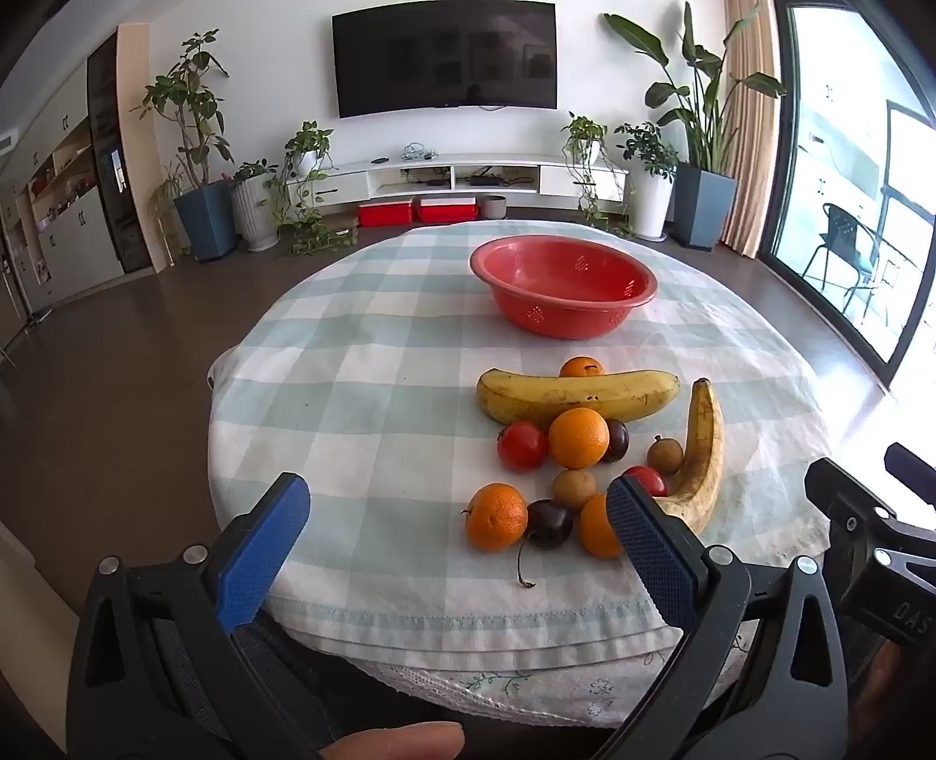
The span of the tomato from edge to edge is 3.3 centimetres.
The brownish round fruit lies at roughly 20.8 centimetres from the camera.
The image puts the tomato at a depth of 22.1 centimetres.
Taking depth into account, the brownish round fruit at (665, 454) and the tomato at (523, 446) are 9.9 centimetres apart.
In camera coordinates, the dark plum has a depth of 18.3 centimetres.
